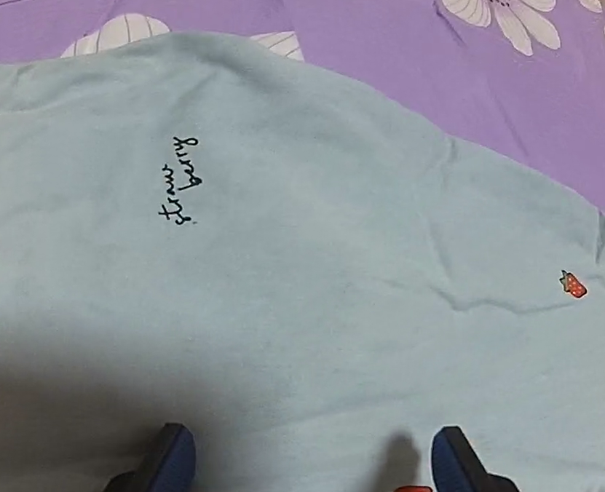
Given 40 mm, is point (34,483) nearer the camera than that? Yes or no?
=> no
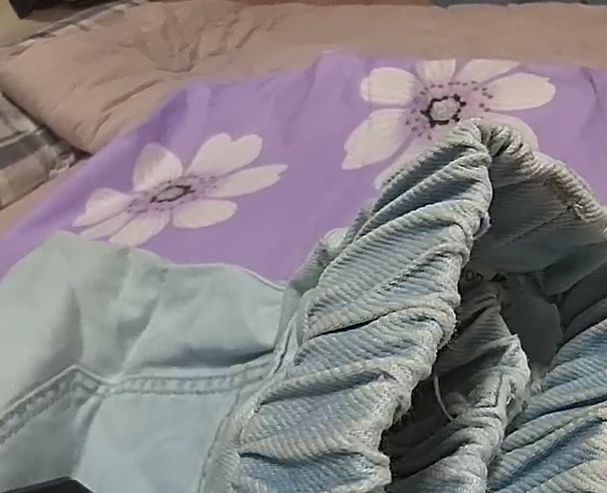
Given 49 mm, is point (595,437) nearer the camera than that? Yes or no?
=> no
